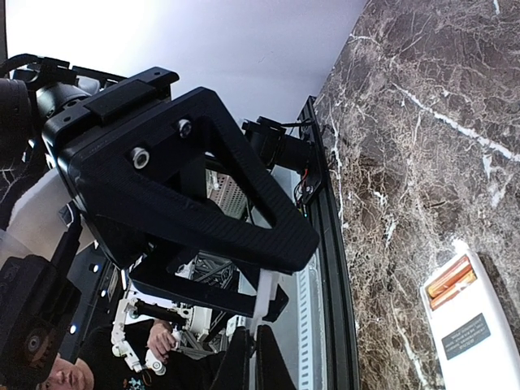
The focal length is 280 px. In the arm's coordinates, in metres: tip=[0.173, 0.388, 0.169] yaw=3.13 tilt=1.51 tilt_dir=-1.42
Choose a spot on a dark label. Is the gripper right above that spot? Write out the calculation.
Dark label: pixel (474, 331)
Spot straight below the gripper: (253, 337)
Gap right in the picture ≈ 0.008 m
Gap up in the picture ≈ 0.004 m
Picture right, in the arm's axes = (cos(yaw), sin(yaw)) = (cos(3.13), sin(3.13)) = (-1.000, 0.012)
Picture up, in the arm's axes = (-sin(yaw), cos(yaw)) = (-0.012, -1.000)
Move = gap right × picture right + gap up × picture up = 0.008 × (-1.000, 0.012) + 0.004 × (-0.012, -1.000) = (-0.008, -0.004) m
New position = tip + move = (0.173, 0.388) + (-0.008, -0.004) = (0.165, 0.384) m
Length of the move = √((-0.008)² + (-0.004)²) = 0.009 m
Lined up (within 0.02 m)? 0.009 < 0.02, so yes
